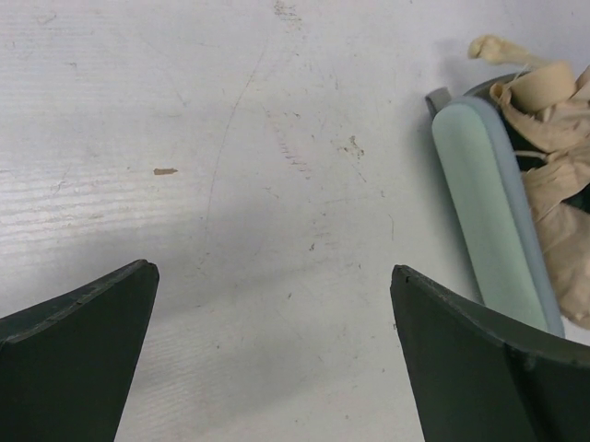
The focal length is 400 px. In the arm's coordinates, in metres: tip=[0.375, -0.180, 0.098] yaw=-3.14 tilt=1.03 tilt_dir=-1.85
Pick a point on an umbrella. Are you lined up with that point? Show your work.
Umbrella: at (587, 184)
Where the gripper would land if it went straight down: (213, 265)
Gap right in the picture ≈ 0.208 m
Gap up in the picture ≈ 0.052 m
Picture right, in the arm's axes = (cos(yaw), sin(yaw)) = (cos(-3.14), sin(-3.14)) = (-1.000, -0.002)
Picture up, in the arm's axes = (-sin(yaw), cos(yaw)) = (0.002, -1.000)
Move = gap right · picture right + gap up · picture up = 0.208 · (-1.000, -0.002) + 0.052 · (0.002, -1.000) = (-0.208, -0.052) m
Target = tip + move = (0.375, -0.180) + (-0.208, -0.052) = (0.167, -0.232) m
Length of the move = √((-0.208)² + (-0.052)²) = 0.214 m
Lined up (within 0.02 m)? 0.214 ≥ 0.02, so no
